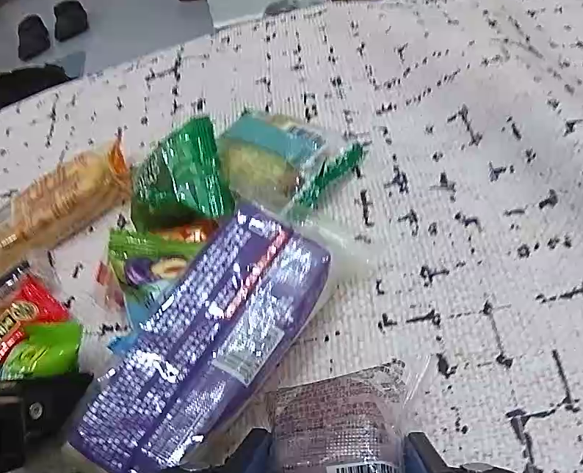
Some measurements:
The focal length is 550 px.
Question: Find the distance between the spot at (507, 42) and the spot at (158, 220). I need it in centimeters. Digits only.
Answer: 20.0

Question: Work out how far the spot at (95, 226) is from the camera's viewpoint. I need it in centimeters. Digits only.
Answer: 27.2

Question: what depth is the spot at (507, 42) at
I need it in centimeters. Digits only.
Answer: 26.7

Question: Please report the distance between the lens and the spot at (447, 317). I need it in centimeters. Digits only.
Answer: 19.0

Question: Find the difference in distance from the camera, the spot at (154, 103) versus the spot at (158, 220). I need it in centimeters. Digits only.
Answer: 9.8

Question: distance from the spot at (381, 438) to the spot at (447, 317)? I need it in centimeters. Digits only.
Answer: 7.8

